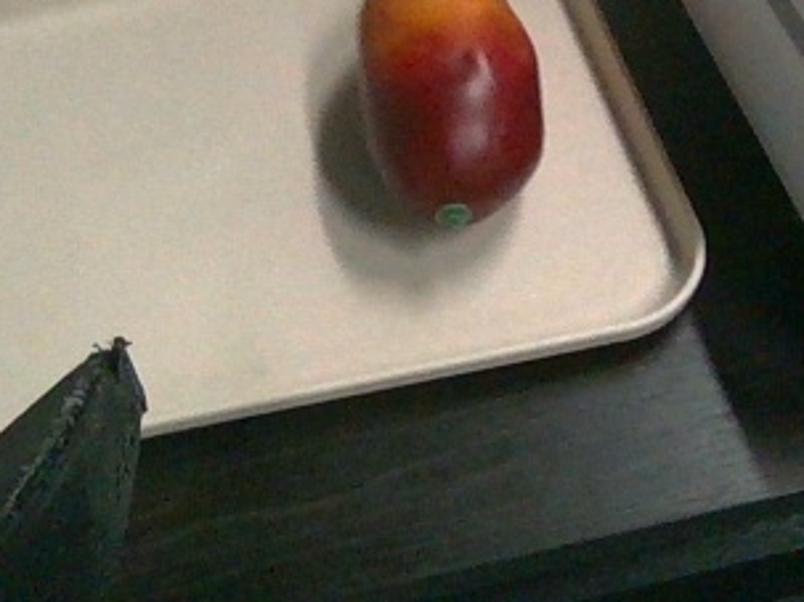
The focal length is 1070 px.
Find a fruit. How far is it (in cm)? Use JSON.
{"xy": [455, 123], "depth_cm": 32.5}
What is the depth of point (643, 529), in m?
0.288
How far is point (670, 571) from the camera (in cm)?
30.0
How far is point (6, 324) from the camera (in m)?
0.341
